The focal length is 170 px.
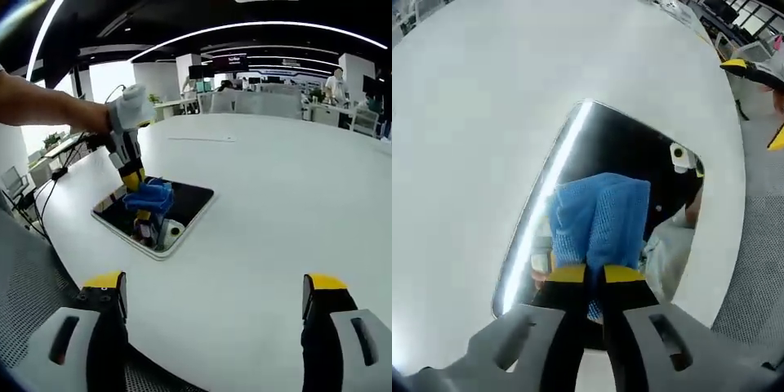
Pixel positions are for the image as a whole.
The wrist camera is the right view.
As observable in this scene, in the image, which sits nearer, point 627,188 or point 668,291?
point 627,188

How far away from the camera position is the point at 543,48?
0.166m

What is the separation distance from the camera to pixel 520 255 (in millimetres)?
128

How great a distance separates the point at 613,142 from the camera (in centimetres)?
15.7

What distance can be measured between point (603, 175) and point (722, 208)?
0.175 meters

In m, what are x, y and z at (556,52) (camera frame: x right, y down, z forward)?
(-0.042, -0.189, 0.168)

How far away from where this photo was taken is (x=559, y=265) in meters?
0.109

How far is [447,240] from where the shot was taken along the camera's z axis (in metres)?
0.119

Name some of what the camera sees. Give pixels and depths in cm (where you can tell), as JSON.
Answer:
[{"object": "grey mesh chair", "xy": [778, 261]}, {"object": "white table", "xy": [443, 163], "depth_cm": 12.6}, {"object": "blue cleaning cloth", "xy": [598, 219], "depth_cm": 11.4}]

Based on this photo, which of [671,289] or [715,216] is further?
[715,216]

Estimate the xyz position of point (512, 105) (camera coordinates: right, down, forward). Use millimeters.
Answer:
(-77, -91, 147)

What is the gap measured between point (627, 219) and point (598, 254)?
1.28 inches

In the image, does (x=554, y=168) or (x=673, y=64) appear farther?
(x=673, y=64)

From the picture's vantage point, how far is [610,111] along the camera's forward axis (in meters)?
0.162

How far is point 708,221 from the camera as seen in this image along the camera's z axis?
0.170 meters

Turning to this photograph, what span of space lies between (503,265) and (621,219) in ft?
0.338

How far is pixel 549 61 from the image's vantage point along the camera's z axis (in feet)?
0.536

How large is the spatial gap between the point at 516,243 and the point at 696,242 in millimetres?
182
